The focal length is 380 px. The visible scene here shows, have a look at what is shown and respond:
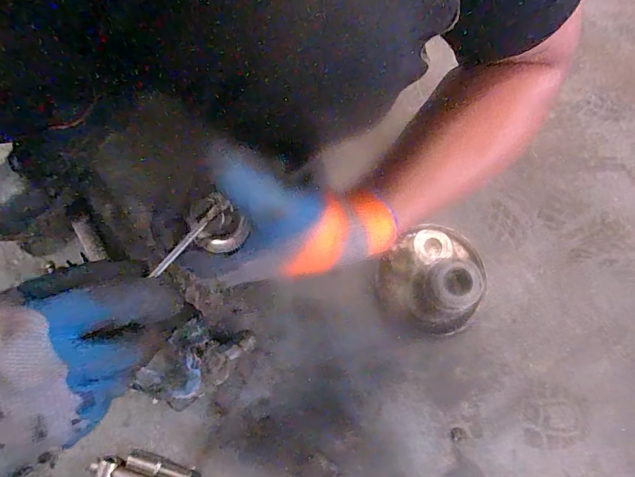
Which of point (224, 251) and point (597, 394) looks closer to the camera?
point (224, 251)

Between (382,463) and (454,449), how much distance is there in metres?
0.098

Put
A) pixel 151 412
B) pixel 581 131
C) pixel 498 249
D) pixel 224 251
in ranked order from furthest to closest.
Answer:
pixel 581 131, pixel 498 249, pixel 151 412, pixel 224 251

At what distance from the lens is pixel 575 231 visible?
1.937ft

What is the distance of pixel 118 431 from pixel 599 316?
0.677 meters

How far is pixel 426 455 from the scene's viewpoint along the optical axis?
0.497 meters

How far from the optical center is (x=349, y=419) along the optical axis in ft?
1.640

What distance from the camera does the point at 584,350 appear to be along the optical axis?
0.532m

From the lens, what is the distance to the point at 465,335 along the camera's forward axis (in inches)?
21.00

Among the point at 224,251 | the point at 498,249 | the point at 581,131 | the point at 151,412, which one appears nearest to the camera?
the point at 224,251

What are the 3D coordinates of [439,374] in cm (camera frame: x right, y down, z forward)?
(16.8, 18.6, 52.0)

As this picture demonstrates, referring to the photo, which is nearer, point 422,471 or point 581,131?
point 422,471

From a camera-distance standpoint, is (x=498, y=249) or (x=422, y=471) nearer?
(x=422, y=471)

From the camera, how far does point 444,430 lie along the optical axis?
1.655ft

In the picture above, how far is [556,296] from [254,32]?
1.771 feet

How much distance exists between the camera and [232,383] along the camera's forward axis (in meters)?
0.503

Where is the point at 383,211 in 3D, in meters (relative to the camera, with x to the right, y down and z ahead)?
(0.046, -0.018, 0.262)

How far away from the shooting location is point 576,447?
498 mm

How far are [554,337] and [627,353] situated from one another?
10.0cm

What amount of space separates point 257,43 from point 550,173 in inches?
21.67

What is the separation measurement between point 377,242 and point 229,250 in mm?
100

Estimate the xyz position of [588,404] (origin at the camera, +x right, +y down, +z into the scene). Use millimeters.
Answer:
(367, 224, 513)

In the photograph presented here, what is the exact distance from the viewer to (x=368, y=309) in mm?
540
